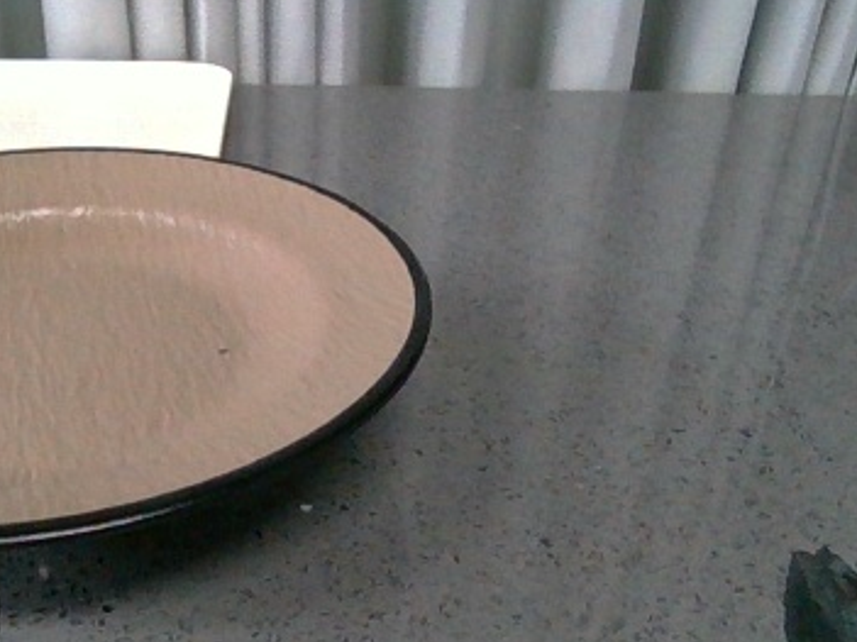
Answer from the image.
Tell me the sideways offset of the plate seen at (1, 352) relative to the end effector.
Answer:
left: 9.9 cm
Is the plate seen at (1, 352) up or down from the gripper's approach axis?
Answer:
down
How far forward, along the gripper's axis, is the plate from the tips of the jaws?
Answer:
about 18.9 cm
